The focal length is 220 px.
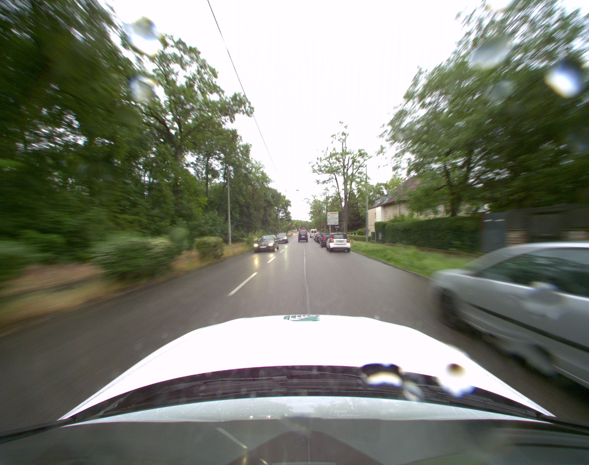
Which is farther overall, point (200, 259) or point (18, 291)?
point (200, 259)

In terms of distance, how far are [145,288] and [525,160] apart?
47.3 ft

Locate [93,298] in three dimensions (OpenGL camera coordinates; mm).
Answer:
(-5136, -1668, -5506)

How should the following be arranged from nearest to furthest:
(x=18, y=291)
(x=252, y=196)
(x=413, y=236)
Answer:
(x=18, y=291)
(x=413, y=236)
(x=252, y=196)

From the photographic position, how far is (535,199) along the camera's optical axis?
9.43m

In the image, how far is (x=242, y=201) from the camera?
3751 centimetres

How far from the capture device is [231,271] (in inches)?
356

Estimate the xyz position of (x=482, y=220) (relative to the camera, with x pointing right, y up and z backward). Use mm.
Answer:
(8702, 508, -10446)

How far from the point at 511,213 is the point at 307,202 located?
5113 cm

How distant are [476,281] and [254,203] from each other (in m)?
43.0

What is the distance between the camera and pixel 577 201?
827cm

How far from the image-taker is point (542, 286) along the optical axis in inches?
86.9

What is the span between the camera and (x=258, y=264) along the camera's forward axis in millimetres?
10876

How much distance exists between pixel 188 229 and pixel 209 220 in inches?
103

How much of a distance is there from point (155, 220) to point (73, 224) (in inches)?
369

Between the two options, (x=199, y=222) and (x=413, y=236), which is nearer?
(x=413, y=236)

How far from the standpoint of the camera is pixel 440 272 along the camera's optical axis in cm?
380

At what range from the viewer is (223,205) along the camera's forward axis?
35.7 metres

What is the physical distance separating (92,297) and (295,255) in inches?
424

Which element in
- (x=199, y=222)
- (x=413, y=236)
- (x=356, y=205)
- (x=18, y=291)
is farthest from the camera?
(x=356, y=205)

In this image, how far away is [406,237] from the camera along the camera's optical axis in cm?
1835

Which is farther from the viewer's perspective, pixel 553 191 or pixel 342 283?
pixel 553 191

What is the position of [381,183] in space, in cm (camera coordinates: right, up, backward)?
(2146, 1218, -5721)
